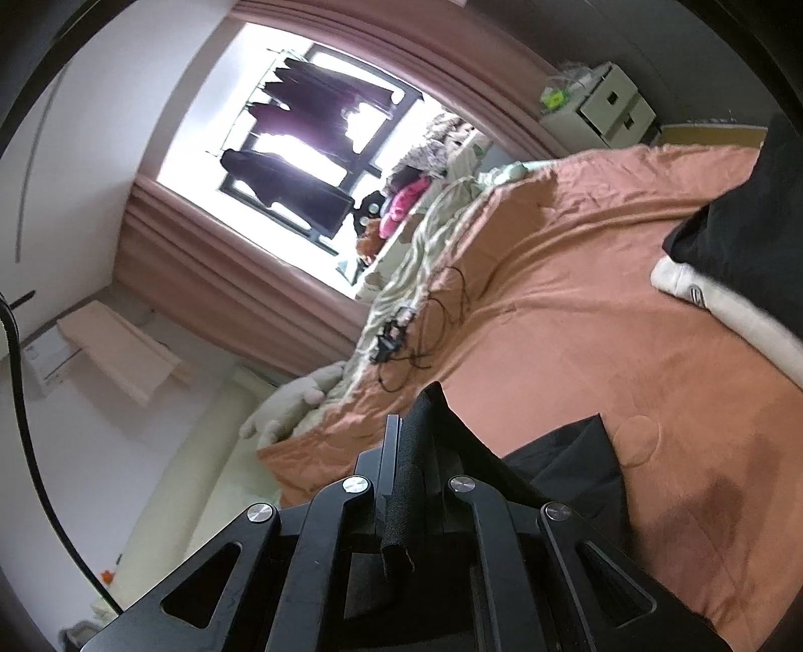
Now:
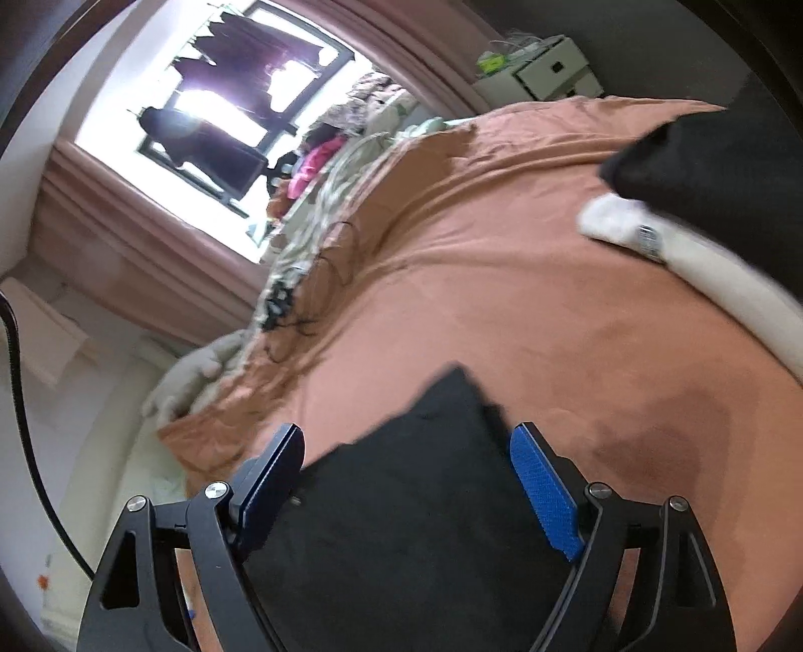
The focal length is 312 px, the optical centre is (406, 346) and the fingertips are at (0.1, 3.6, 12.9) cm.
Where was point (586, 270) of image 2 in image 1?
[656, 316]
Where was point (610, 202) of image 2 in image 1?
[670, 262]
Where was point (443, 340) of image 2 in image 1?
[554, 372]
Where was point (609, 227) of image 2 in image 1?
[671, 282]
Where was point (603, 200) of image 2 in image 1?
[666, 260]
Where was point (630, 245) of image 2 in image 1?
[685, 297]
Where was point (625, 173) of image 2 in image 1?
[679, 247]
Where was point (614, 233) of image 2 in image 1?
[674, 288]
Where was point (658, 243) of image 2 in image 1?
[702, 296]
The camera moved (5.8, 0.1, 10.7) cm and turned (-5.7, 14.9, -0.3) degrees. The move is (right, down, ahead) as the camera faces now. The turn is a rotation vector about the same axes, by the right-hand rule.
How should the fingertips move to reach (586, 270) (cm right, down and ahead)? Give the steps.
In image 1: (656, 316)
Lens distortion: too large to triangulate
Estimated depth: about 23.5 cm
Right of the camera: about 15.8 cm
Down from the camera: about -6.7 cm
From the fingertips = (right, down, depth) - fingertips = (15.8, -6.7, 23.5) - (0.1, 3.6, 12.9) = (15.7, -10.3, 10.6) cm
Between the fingers? no
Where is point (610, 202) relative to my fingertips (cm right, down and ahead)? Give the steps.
In image 1: (670, 262)
Lens distortion: too large to triangulate
Estimated depth: about 20.7 cm
Right of the camera: about 17.8 cm
Down from the camera: about -12.6 cm
From the fingertips = (right, down, depth) - fingertips = (17.8, -12.6, 20.7) - (0.1, 3.6, 12.9) = (17.7, -16.2, 7.8) cm
Between the fingers? no
